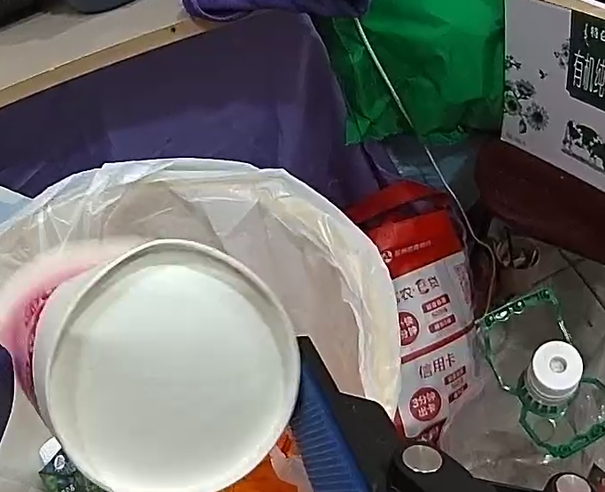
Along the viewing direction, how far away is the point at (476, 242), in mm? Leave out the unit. 920
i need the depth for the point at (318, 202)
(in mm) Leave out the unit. 254
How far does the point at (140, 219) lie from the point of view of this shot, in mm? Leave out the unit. 301
